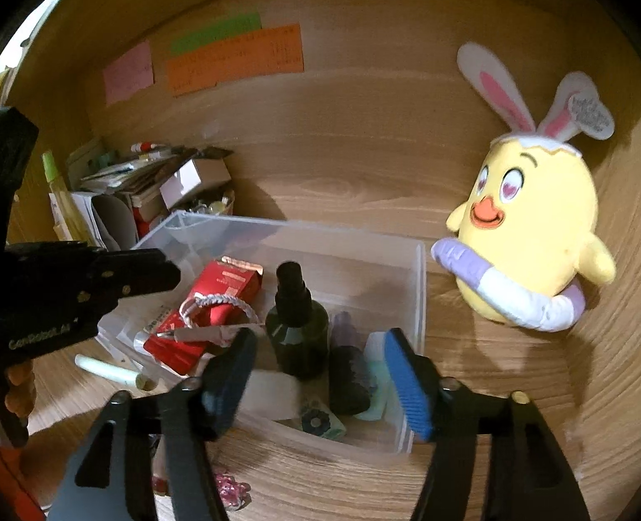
Question: Tell me the distance between the camera and the dark green spray bottle located at (296, 322).
A. 6.0 inches
B. 2.8 inches
Answer: A

Question: Is the camera more than 20 inches away from the pale green tube located at (111, 370)?
A. No
B. Yes
Answer: A

Question: Which one is closer up, the point at (108, 199) or the dark cylinder located at (348, 385)?
A. the dark cylinder located at (348, 385)
B. the point at (108, 199)
Answer: A

Question: how far between the point at (108, 199) and the point at (527, 165)
A. 24.9 inches
B. 17.2 inches
C. 36.1 inches
Answer: B

Question: I want to know how far the point at (378, 171) is from the camera.
A. 2.7 inches
B. 11.5 inches
C. 4.4 inches
D. 7.1 inches
Answer: B

